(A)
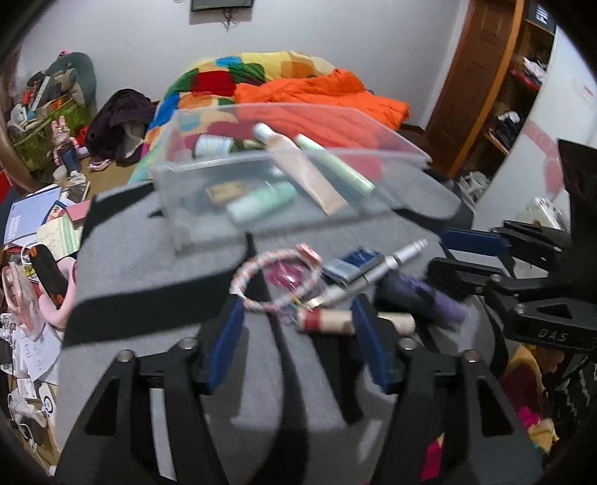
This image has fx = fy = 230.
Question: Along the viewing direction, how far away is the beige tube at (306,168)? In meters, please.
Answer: 0.169

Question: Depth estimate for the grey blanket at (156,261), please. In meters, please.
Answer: 0.163

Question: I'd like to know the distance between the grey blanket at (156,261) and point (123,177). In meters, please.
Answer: 0.702

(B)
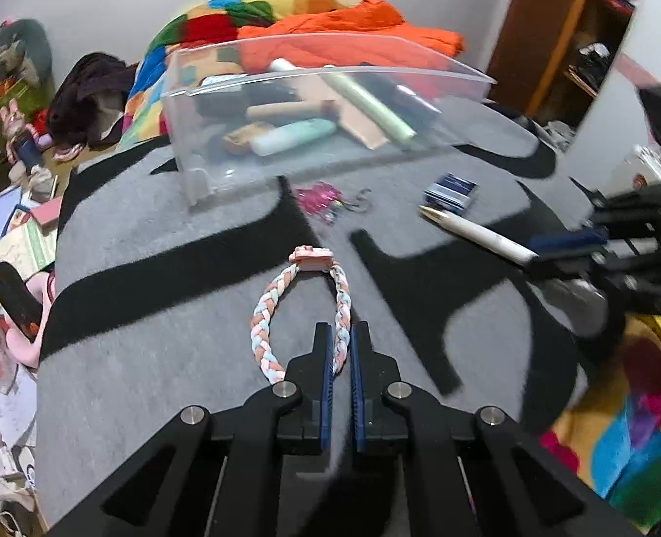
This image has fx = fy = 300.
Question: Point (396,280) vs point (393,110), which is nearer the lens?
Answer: point (396,280)

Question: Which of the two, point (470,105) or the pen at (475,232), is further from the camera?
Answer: point (470,105)

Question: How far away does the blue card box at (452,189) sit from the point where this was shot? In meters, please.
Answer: 0.188

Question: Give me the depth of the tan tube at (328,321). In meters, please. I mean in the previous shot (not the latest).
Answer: 0.138

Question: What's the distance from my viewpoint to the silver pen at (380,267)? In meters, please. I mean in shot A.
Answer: 0.177

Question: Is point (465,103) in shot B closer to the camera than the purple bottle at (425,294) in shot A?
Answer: No.

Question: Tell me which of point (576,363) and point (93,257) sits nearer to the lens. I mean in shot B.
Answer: point (576,363)

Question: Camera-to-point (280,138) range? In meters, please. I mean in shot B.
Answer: 0.176

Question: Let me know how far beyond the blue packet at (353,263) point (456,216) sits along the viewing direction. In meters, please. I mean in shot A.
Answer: 0.099

